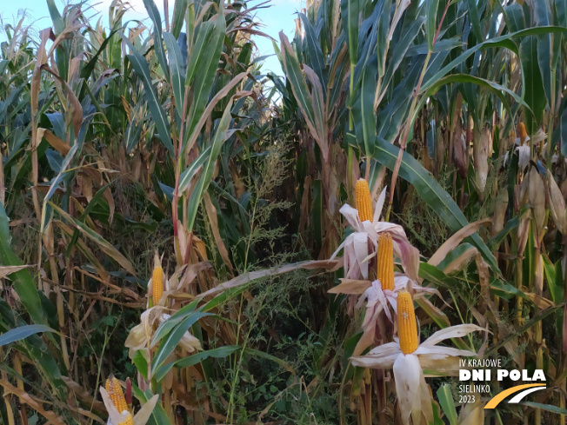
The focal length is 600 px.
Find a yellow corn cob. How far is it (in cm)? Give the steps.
Location: (406, 322)
Opposite edges: (403, 289), (410, 353)
Apparent size = √((410 − 403)² + (353 − 289)²) = 64 px
Actual size ≈ 15.7 cm
Depth = focal length × actual size / apparent size = 600 × 15.7 / 64 = 147.2 cm
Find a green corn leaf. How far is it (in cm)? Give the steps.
Location: (430, 193)
Opposite edges: (376, 137), (498, 271)
Apparent size = √((498 − 376)² + (271 − 137)²) = 181 px
Actual size ≈ 52.1 cm
Depth = focal length × actual size / apparent size = 600 × 52.1 / 181 = 172.7 cm
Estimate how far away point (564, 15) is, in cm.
178.9
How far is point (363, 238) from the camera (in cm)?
158.9
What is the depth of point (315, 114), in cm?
200.4
